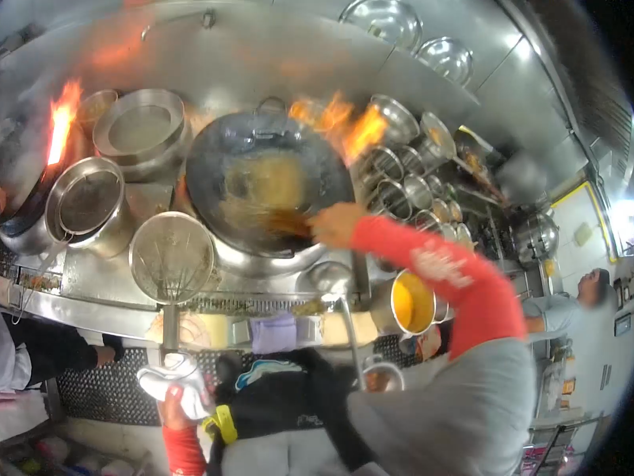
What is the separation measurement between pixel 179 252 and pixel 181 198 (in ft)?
0.496

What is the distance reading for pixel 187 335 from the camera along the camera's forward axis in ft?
1.587

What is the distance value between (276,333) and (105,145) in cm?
79.2

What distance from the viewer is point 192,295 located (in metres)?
0.588

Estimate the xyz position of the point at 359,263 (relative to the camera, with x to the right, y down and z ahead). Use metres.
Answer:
(0.143, 0.085, 0.803)

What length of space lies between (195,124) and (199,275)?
2.059 feet

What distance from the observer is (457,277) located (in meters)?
0.310

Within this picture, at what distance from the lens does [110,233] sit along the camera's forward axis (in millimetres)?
411

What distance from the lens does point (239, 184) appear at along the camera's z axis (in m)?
0.630

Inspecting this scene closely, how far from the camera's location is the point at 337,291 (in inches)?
27.36

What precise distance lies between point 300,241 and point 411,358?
147.1 centimetres

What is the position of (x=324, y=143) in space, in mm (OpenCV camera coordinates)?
(29, -291, 715)

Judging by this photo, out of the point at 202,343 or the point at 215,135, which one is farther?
the point at 215,135

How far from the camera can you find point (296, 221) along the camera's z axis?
59.3cm

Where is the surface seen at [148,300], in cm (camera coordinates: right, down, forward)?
(-42.7, 16.4, 49.8)

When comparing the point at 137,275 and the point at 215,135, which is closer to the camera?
the point at 137,275

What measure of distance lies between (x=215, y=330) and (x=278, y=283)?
25.1 centimetres

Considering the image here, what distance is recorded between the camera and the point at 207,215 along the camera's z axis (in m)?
0.525

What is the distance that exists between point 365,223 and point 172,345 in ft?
1.608

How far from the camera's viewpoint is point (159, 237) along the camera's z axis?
0.543 m
